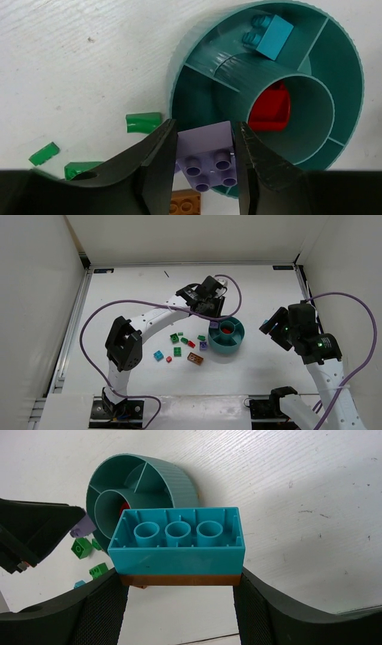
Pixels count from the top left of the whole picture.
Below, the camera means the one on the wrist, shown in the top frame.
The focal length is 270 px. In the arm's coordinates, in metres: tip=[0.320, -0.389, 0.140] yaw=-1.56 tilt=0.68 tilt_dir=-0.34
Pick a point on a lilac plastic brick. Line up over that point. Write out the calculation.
Lilac plastic brick: at (206, 146)
Spot straight below the gripper: (206, 127)
Gap right in the picture: about -0.002 m
Gap up in the picture: about -0.007 m
Picture right, in the arm's axes = (cos(yaw), sin(yaw)) = (cos(-1.56), sin(-1.56)) = (0.011, -1.000)
Picture up, in the arm's axes = (-sin(yaw), cos(yaw)) = (1.000, 0.011)
Move = gap right * picture right + gap up * picture up = -0.002 * (0.011, -1.000) + (-0.007) * (1.000, 0.011) = (-0.007, 0.002) m
Goal = tip + move = (0.320, -0.389) + (-0.007, 0.002) = (0.313, -0.387) m
Distance to move = sqrt((-0.007)^2 + 0.002^2) = 0.007 m
Lined up to begin with (within 0.02 m)? 0.007 < 0.02, so yes
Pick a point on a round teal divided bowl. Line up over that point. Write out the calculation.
Round teal divided bowl: at (348, 77)
Spot straight below the gripper: (206, 127)
Gap right in the picture: about 0.126 m
Gap up in the picture: about 0.015 m
Picture right, in the arm's axes = (cos(yaw), sin(yaw)) = (cos(-1.56), sin(-1.56)) = (0.011, -1.000)
Picture up, in the arm's axes = (-sin(yaw), cos(yaw)) = (1.000, 0.011)
Move = gap right * picture right + gap up * picture up = 0.126 * (0.011, -1.000) + 0.015 * (1.000, 0.011) = (0.016, -0.126) m
Goal = tip + move = (0.320, -0.389) + (0.016, -0.126) = (0.336, -0.515) m
Distance to move = sqrt(0.016^2 + (-0.126)^2) = 0.127 m
Lined up to begin with (within 0.02 m)? 0.127 >= 0.02, so no
